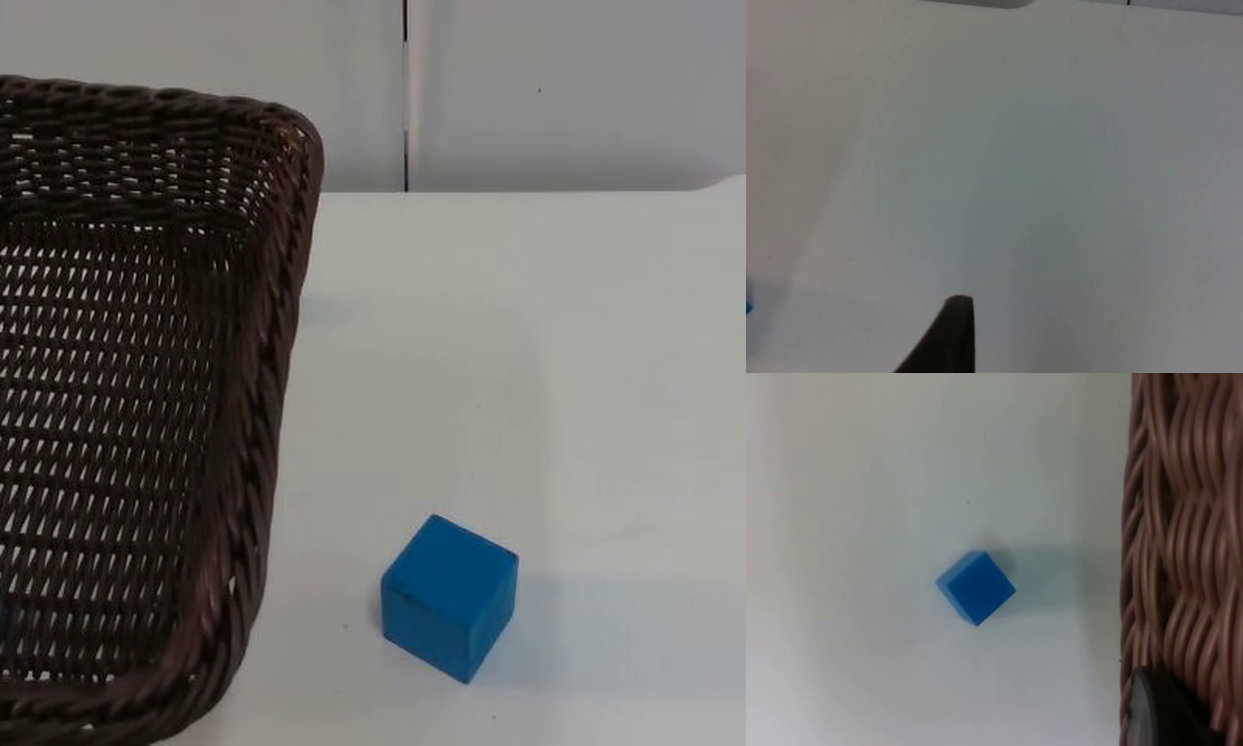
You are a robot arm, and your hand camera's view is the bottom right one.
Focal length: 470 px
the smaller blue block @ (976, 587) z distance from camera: 10.4 inches
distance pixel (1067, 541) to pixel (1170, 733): 9.1 inches
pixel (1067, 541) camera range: 12.1 inches
